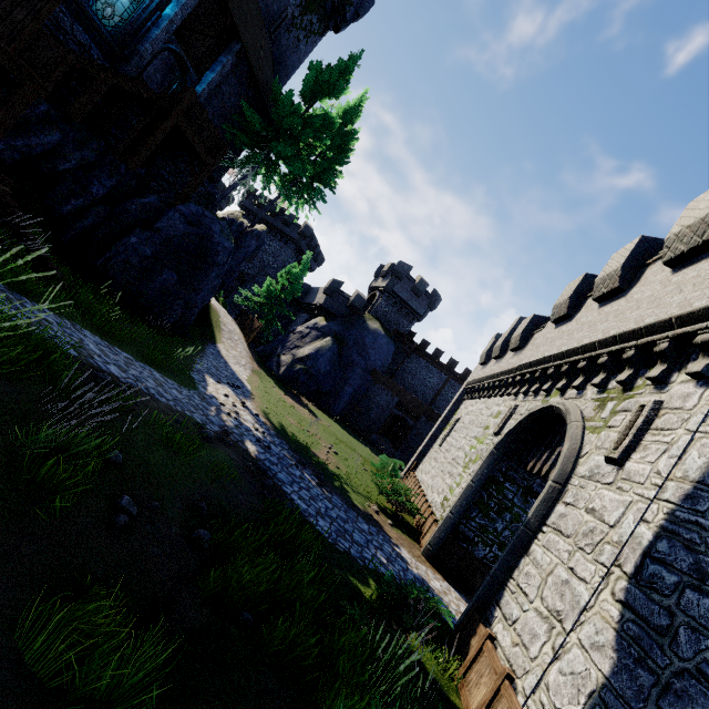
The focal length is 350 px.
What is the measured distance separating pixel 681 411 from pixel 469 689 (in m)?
6.24

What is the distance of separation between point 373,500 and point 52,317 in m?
12.6

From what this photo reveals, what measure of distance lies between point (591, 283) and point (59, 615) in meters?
16.3

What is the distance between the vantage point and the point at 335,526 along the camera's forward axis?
9758mm

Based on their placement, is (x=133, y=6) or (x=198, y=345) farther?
(x=198, y=345)

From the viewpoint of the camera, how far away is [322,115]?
20047mm

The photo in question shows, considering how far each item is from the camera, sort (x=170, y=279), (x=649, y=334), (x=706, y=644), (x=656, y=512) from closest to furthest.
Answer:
1. (x=706, y=644)
2. (x=656, y=512)
3. (x=649, y=334)
4. (x=170, y=279)

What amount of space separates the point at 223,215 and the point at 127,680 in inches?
988

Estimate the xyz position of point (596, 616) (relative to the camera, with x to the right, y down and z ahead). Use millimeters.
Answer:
(3582, 3877, 5246)

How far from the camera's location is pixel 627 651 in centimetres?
454

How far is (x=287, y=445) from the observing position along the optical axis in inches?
548

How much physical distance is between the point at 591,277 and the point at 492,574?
11.3 meters

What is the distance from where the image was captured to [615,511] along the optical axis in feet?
20.2

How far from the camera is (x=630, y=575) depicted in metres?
5.17

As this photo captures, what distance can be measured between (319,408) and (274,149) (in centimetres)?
1921

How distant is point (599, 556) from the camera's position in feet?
19.2

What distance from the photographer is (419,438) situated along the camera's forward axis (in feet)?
109

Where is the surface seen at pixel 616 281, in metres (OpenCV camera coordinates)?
(7.81, -2.16, 10.57)

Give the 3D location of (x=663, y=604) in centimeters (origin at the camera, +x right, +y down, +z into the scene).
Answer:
(394, 319, 452)

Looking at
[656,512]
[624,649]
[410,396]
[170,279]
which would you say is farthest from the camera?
[410,396]

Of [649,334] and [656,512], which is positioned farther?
[649,334]

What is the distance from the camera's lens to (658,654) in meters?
4.21

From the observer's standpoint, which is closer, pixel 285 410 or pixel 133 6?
pixel 133 6
